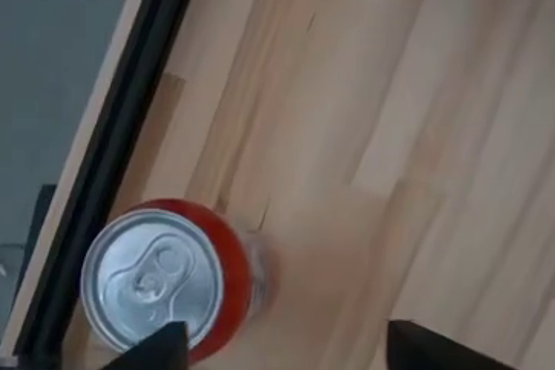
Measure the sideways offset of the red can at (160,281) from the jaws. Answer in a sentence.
For the fingers to line up with the red can at (160,281), the hand should shift 3.7 cm to the left.

